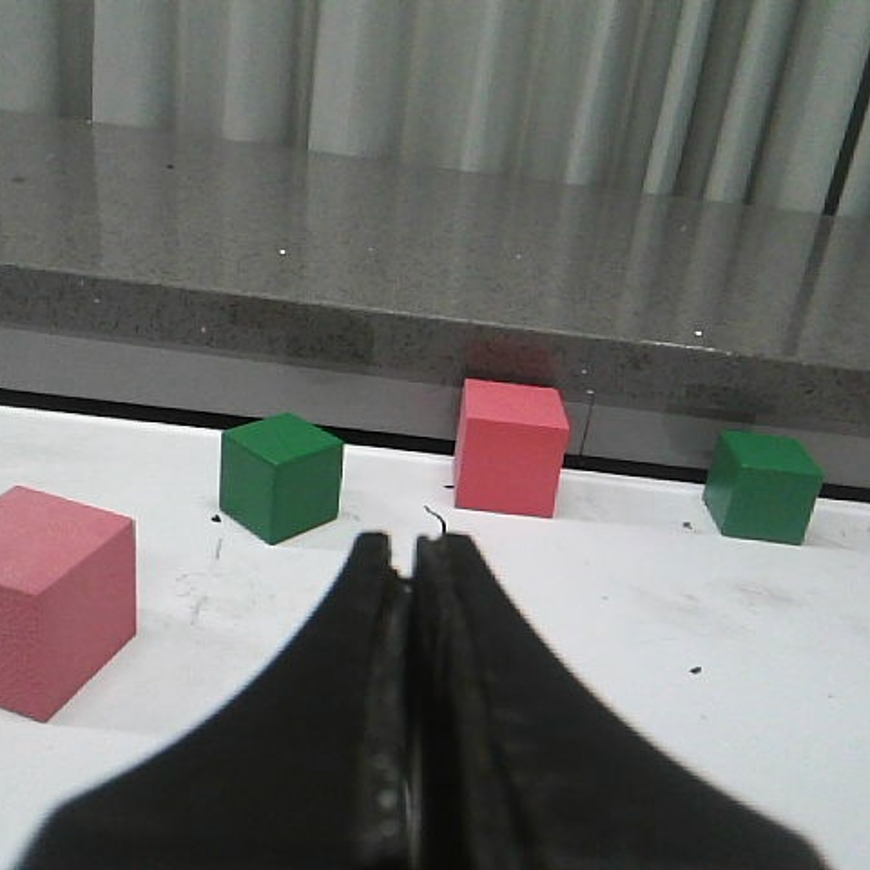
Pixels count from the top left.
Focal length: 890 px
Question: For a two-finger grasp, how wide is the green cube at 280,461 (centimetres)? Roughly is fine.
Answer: 6 centimetres.

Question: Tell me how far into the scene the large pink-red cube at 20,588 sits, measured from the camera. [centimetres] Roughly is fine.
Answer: 32 centimetres.

